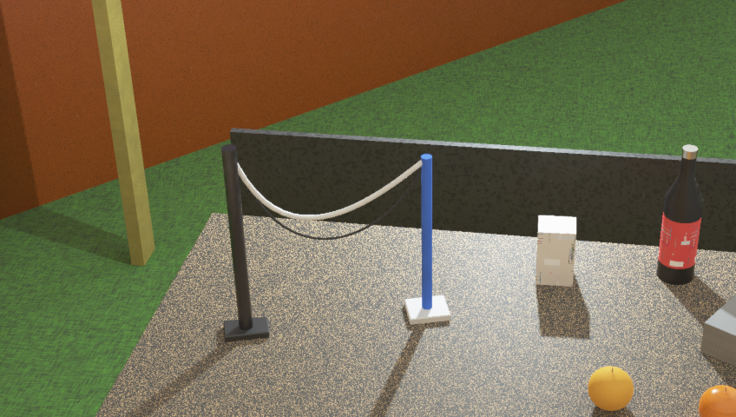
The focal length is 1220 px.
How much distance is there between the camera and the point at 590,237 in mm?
2932

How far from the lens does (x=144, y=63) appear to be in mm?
4632

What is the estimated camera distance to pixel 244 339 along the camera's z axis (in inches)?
94.87

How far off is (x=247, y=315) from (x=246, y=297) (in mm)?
44

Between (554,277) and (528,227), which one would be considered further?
(528,227)

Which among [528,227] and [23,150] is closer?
[528,227]

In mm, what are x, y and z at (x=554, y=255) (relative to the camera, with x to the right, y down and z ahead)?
(383, 97, 2508)

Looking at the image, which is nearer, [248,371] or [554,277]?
[248,371]

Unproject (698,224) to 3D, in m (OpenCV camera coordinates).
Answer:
(0.669, 0.033, 2.473)

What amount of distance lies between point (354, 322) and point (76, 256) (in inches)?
82.14

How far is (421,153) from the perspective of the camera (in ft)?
9.518

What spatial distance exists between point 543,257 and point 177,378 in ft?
2.566

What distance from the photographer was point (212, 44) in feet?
15.700

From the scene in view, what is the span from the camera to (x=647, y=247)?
2662mm

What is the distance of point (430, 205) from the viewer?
2336 millimetres

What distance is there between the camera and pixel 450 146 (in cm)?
287.7

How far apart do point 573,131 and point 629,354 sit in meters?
2.745

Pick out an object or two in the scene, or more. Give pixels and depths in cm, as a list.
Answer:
- bottle (680, 223): 246.0 cm
